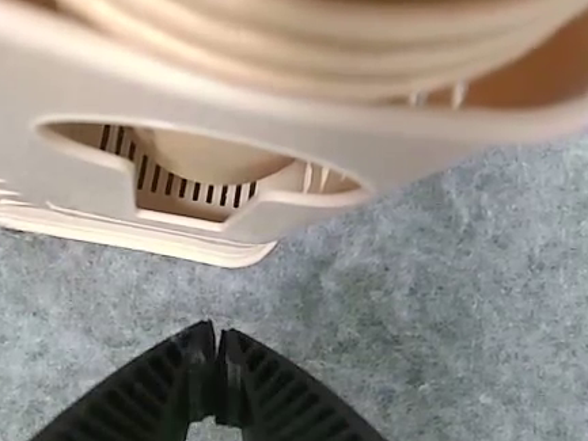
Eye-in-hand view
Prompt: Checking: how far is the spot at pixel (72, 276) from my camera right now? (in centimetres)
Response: 19 cm

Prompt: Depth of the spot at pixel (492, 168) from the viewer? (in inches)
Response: 9 in

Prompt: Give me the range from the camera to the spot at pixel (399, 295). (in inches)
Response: 9 in

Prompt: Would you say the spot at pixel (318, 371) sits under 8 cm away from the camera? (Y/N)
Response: N

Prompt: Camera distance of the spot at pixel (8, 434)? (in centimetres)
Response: 18 cm

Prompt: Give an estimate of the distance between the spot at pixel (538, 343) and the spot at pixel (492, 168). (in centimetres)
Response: 7 cm

